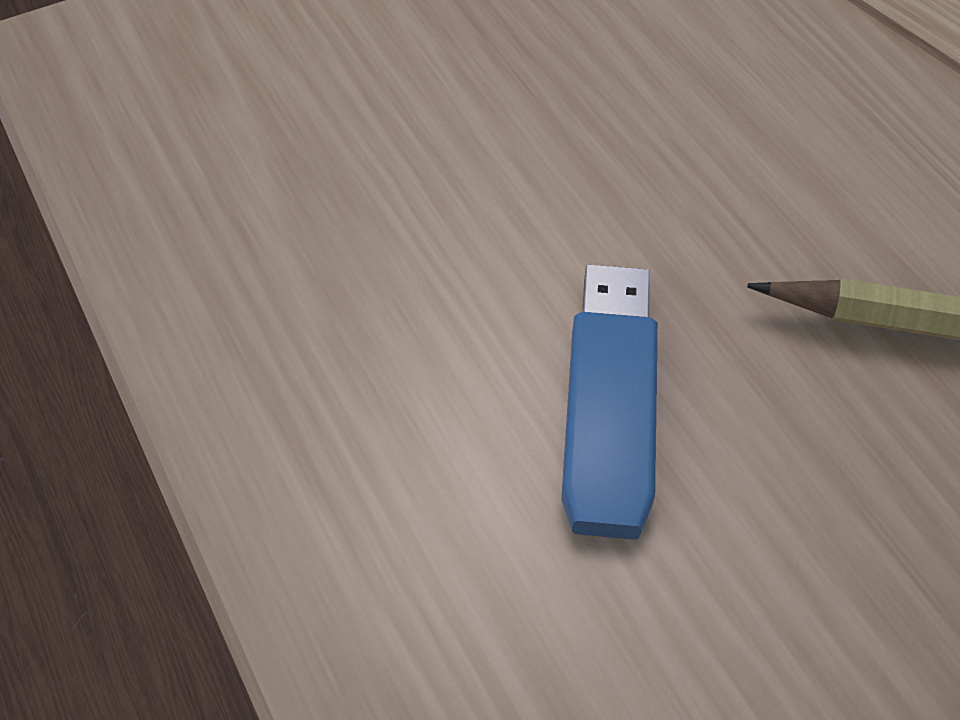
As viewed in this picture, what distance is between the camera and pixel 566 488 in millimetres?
191

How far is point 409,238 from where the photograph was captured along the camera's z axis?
229mm

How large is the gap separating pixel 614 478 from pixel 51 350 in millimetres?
889

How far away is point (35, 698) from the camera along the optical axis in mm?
825

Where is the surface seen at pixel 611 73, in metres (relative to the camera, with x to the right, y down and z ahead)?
(0.029, -0.063, 0.256)

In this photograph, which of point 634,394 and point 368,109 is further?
point 368,109

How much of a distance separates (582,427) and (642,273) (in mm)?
37

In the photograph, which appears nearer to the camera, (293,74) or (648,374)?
(648,374)

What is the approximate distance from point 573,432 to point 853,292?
0.059 metres

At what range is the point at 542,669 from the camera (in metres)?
0.181

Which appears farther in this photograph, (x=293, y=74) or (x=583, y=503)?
(x=293, y=74)

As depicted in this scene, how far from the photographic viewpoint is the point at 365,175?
0.238 m

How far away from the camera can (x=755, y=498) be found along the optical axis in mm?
198

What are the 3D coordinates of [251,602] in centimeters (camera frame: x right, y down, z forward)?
(-3.7, 3.9, 18.7)

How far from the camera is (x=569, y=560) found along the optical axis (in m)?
0.191

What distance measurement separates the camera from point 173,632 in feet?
2.799

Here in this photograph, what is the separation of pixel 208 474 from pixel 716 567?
0.087m
